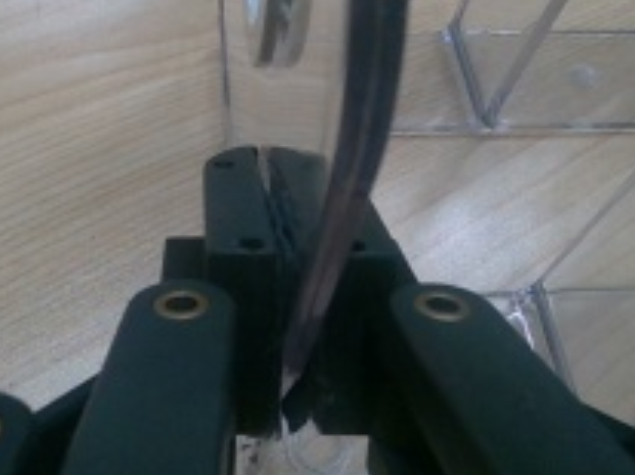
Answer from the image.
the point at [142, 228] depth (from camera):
183mm
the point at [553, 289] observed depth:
193mm
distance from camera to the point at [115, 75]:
208mm
